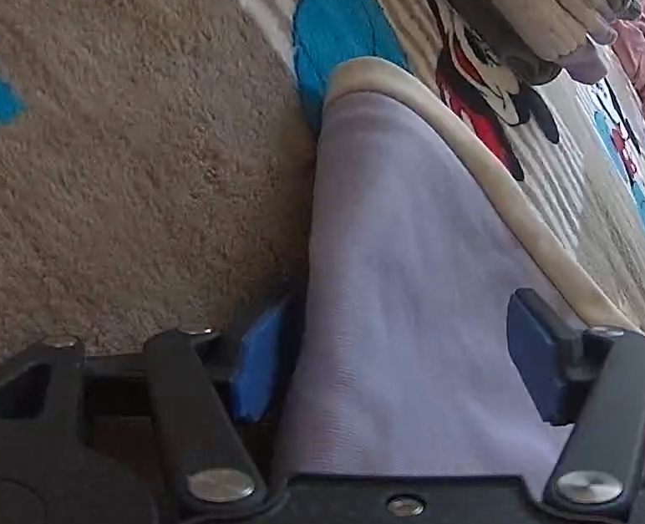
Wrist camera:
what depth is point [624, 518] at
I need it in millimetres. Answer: 58 mm
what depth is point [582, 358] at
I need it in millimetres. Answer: 99 mm
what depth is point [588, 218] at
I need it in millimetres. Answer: 453 mm
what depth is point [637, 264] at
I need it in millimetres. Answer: 529 mm
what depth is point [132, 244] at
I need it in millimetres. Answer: 136 mm
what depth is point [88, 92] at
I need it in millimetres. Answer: 137 mm
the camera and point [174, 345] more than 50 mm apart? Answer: yes
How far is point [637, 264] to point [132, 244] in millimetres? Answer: 515 mm
